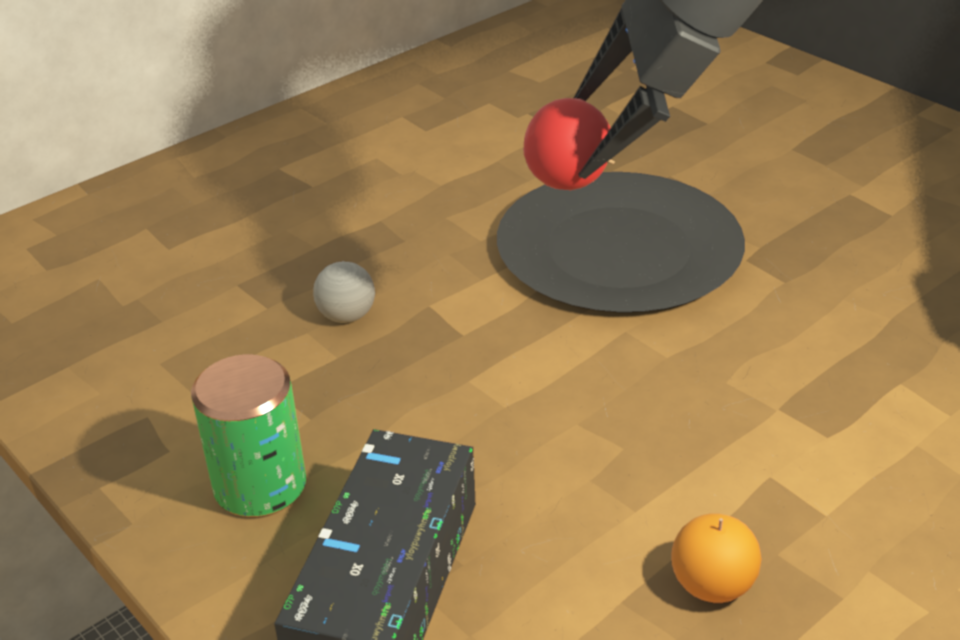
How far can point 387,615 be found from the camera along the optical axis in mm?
807

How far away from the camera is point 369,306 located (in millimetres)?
1141

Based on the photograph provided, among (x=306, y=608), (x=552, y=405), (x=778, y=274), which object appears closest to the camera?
(x=306, y=608)

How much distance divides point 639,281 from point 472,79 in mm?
464

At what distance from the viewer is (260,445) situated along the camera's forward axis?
3.012 ft

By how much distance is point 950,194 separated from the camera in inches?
51.19

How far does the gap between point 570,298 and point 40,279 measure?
1.723ft

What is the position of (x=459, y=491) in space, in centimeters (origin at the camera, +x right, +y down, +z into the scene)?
(-1.5, 12.6, 90.8)

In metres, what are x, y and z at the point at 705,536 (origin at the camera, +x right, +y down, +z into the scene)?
(0.157, 0.151, 0.863)

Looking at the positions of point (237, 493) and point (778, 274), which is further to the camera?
point (778, 274)

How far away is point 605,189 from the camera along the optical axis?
130.6cm

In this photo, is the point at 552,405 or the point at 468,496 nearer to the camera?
the point at 468,496

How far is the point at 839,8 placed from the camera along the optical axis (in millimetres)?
1501

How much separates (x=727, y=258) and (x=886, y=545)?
36.1cm

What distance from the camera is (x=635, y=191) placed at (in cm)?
130.2

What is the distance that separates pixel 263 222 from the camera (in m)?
1.295

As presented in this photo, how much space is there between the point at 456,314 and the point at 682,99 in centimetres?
48.7
